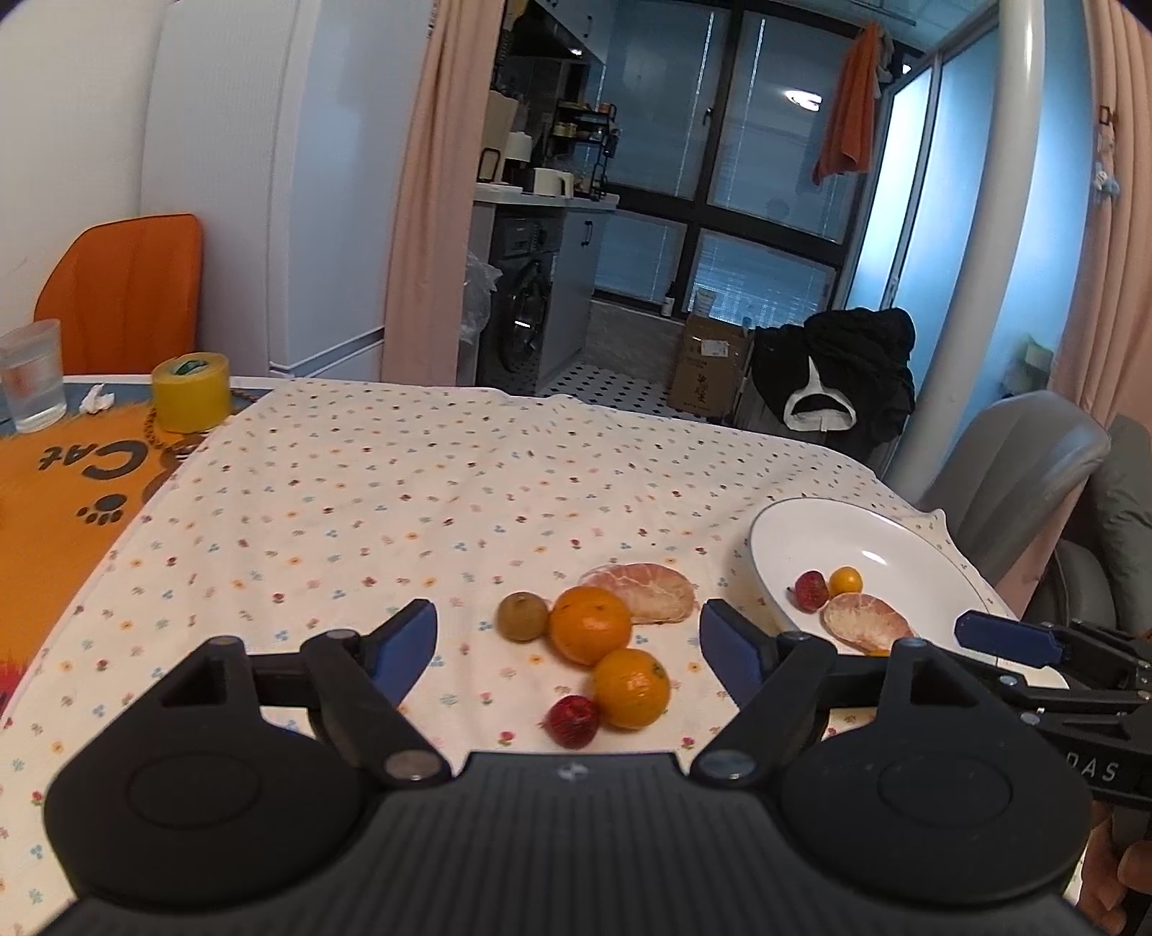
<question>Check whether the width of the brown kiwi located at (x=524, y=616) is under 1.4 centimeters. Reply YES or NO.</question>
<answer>NO.</answer>
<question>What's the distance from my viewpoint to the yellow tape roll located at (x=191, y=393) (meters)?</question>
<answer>0.376</answer>
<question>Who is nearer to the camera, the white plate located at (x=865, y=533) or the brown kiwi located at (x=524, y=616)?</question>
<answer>brown kiwi</answer>
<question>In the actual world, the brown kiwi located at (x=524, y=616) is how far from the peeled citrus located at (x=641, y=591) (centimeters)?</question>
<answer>7.6</answer>
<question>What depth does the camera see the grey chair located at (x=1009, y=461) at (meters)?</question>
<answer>0.906</answer>
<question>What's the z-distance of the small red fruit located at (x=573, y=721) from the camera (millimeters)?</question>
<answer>222</answer>
